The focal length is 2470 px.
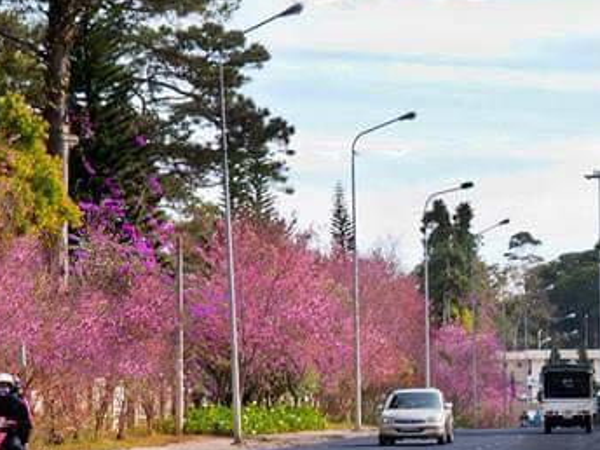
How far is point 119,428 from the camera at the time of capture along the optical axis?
7222cm

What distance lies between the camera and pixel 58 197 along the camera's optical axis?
65.5 m

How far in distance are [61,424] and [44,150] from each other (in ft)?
25.0

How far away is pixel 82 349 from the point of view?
59.0 meters

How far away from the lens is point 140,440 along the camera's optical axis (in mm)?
68764

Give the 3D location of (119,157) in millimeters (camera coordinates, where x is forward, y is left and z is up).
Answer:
(79743, 5758, 2157)

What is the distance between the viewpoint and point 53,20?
7247 centimetres

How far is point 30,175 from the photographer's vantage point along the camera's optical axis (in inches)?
2502

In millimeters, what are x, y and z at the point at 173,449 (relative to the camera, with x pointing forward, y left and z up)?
(61742, 3108, -5539)

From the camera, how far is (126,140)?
79.8 metres

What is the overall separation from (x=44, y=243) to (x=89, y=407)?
514 centimetres

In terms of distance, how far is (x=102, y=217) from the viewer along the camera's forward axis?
3144 inches

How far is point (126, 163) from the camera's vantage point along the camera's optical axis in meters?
79.9

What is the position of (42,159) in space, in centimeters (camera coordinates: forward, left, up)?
(6452, 662, 170)
